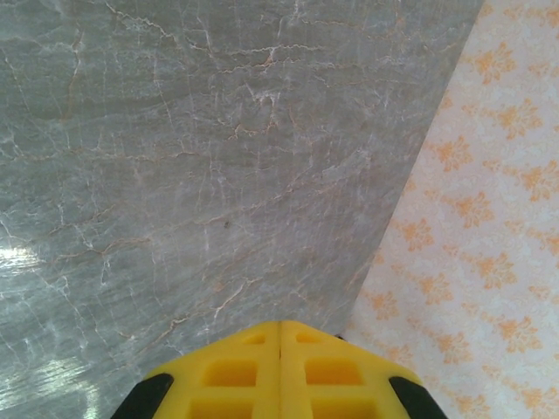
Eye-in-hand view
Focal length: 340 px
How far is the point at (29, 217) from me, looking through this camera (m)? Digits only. 0.168
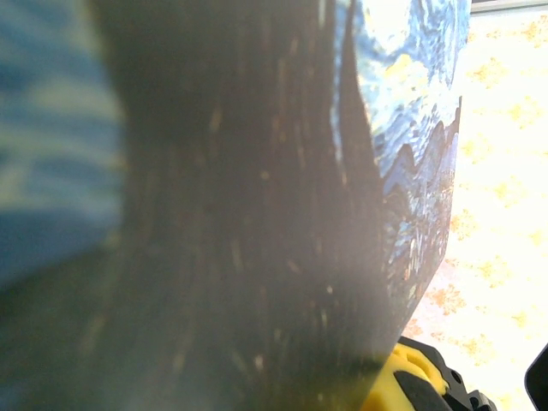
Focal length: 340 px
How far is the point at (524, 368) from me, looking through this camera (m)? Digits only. 0.555
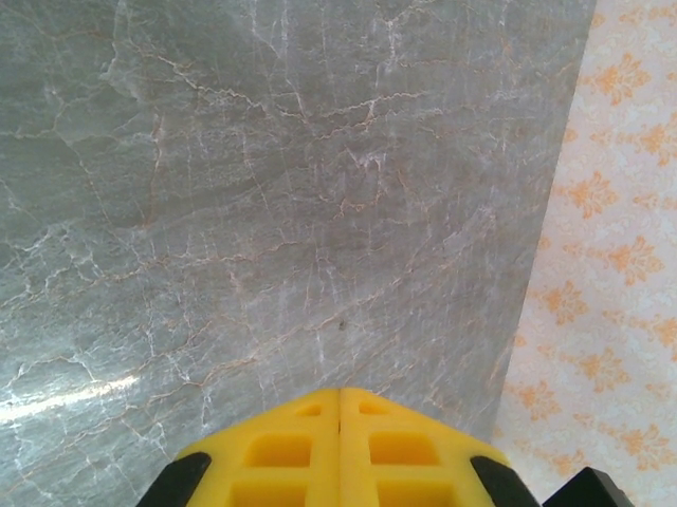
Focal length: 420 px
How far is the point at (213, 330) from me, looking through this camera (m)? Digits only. 0.191
